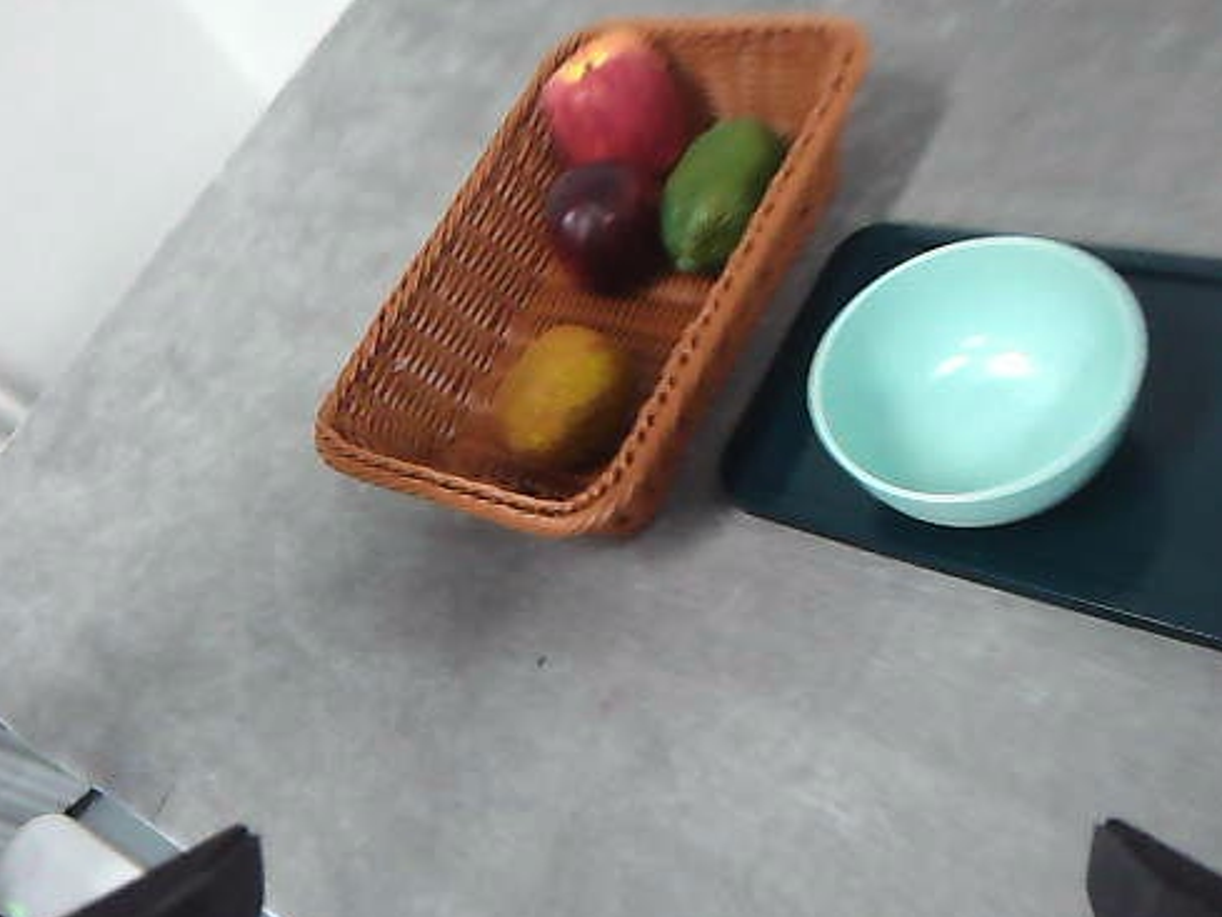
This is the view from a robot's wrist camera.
Which side of centre, left or right, is the only one the part of the brown wicker basket at (401,423) is present in?

left

The brown wicker basket at (401,423) would vanish from the frame earliest under a pan in which direction, right or left?

right

